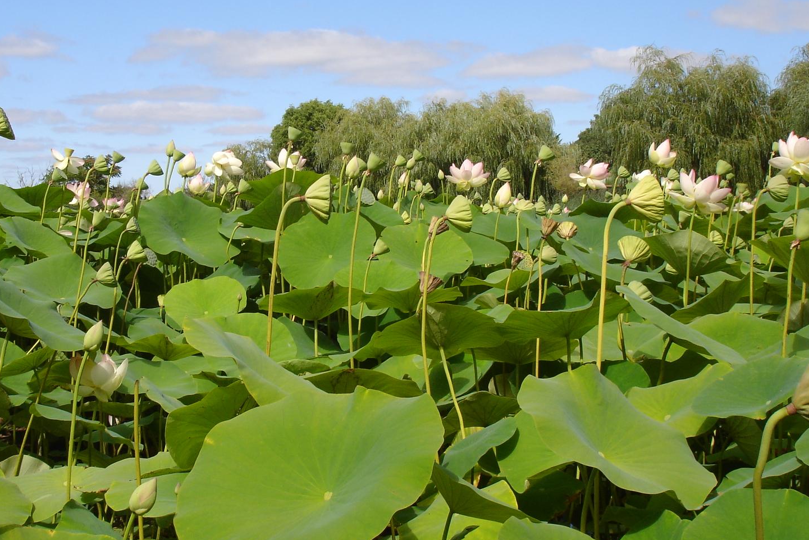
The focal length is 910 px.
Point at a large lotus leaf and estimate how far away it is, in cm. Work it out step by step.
Location: (310, 488)
Edges: (177, 525), (442, 426)
Apparent size = √((442 - 177)² + (525 - 426)²) = 283 px
True size ≈ 41.7 cm
Depth = focal length × true size / apparent size = 910 × 41.7 / 283 = 134.1 cm
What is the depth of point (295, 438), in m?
1.391
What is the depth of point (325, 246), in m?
2.746
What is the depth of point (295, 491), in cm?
137.6
